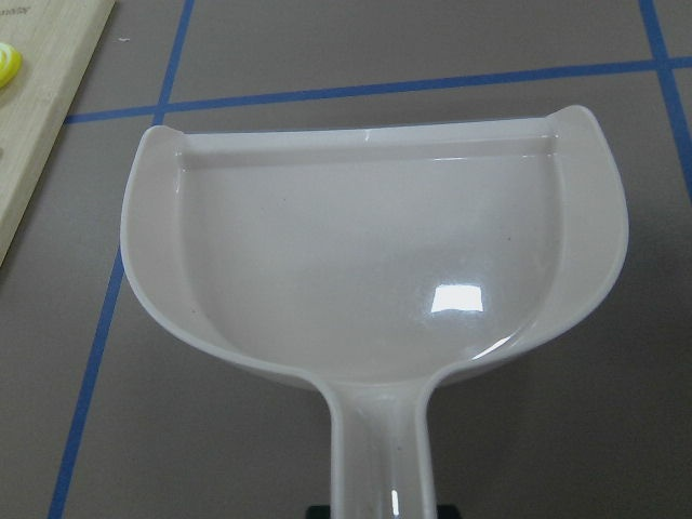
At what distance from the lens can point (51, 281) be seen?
1.252 ft

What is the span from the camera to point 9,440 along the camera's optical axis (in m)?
0.335

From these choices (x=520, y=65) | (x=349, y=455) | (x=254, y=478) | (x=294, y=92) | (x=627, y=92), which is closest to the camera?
(x=349, y=455)

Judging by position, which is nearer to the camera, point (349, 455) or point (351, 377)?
point (349, 455)

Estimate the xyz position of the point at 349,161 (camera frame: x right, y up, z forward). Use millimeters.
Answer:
(2, 55, 274)

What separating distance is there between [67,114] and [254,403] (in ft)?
1.082

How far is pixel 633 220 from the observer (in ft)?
1.013

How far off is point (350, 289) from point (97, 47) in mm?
401

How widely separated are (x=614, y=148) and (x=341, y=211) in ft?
0.642

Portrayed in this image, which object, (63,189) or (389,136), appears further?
(63,189)

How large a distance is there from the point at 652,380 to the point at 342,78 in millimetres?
302

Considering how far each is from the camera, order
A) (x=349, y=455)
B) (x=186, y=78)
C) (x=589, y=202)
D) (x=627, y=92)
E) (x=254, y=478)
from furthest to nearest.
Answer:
(x=186, y=78)
(x=627, y=92)
(x=254, y=478)
(x=589, y=202)
(x=349, y=455)

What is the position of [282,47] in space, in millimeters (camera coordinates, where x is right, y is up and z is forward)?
(-55, 186, 434)

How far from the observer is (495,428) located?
0.277 m

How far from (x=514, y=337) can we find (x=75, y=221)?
34.4 centimetres

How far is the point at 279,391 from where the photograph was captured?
31.0 cm

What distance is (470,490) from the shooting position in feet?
0.877

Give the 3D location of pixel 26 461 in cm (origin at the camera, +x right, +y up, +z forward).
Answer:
(-20.9, -13.0, 32.6)

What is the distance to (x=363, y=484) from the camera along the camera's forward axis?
0.481ft

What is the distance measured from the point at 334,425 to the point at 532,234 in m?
0.165

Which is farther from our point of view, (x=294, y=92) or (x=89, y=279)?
(x=294, y=92)

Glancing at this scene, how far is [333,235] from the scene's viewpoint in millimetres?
266

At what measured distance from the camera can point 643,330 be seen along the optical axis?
283 millimetres
